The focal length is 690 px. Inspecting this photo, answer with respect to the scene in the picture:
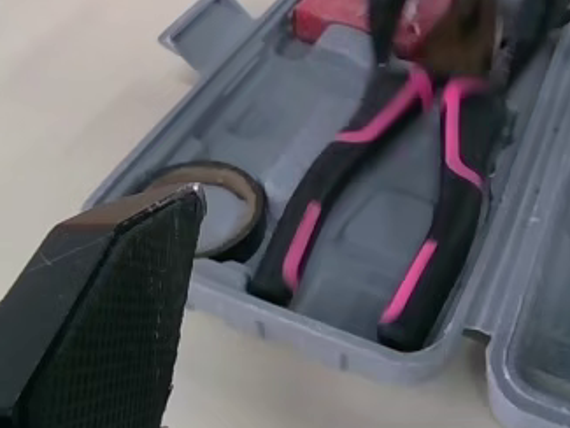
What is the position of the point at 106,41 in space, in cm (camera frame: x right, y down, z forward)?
(-7.6, -7.4, 30.1)

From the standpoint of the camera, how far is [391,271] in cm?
21.1

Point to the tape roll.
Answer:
(211, 207)

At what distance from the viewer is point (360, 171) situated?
0.766ft

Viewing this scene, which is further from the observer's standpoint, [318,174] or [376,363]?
[318,174]

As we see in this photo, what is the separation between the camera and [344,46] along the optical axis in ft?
0.897

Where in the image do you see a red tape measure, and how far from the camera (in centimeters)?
[341,6], 28.5 centimeters

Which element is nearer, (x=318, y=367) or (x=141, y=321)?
(x=141, y=321)

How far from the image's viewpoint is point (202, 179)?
23.5 centimetres

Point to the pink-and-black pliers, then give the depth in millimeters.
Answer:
[463,183], 216 millimeters

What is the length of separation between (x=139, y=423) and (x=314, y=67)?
0.210 m

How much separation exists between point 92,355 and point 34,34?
0.270 m

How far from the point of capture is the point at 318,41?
27.8cm

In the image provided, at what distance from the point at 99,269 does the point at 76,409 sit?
1.3 cm

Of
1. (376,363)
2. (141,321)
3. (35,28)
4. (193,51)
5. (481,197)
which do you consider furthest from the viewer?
(35,28)

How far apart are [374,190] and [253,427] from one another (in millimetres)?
87

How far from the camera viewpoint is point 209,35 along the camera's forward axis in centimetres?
26.8

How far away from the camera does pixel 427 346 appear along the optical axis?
19.1 centimetres

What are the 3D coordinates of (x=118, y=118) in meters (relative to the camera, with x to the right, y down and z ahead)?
(-0.062, -0.037, 0.268)

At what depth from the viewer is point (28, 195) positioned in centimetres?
24.4
